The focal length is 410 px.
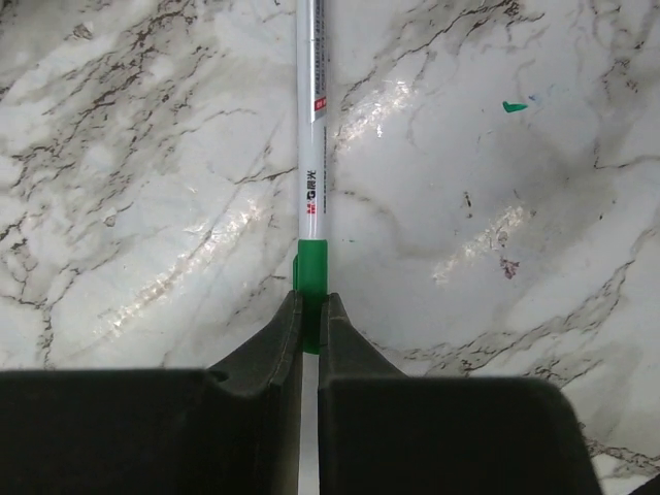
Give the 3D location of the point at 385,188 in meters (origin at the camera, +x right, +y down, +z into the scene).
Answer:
(0.020, -0.024, 0.153)

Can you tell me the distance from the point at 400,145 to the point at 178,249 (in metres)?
0.093

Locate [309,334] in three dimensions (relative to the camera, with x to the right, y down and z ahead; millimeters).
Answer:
(-6, 21, 101)

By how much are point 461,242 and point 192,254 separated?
0.340 feet

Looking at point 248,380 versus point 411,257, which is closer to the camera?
point 248,380

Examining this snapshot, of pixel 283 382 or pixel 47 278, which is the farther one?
pixel 47 278

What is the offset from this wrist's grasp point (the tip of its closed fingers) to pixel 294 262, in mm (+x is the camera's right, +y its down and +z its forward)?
(-8, -15, 5)

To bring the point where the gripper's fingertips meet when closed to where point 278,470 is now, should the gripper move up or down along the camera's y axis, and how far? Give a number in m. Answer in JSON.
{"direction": "down", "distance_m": 0.017}

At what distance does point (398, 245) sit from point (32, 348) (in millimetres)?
150

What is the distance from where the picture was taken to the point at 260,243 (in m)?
0.155

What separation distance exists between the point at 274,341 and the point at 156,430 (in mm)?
65

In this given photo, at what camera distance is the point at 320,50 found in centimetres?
14.3

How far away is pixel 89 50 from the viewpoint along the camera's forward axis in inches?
5.83

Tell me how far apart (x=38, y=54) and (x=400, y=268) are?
0.516 ft

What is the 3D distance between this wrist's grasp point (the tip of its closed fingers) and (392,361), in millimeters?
40

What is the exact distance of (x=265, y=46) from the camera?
148 mm

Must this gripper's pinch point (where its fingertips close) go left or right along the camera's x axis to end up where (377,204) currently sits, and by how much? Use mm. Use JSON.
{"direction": "right", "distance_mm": 24}

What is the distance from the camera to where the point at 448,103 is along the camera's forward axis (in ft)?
0.493

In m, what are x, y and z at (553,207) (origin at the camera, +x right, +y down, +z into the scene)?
(0.085, -0.017, 0.154)

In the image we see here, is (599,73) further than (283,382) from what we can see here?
Yes

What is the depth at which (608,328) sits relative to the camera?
0.520ft

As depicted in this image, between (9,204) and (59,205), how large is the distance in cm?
1.9

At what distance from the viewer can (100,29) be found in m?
0.147

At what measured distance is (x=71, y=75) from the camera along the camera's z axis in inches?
5.86

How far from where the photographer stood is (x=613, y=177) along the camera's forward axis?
0.153 meters
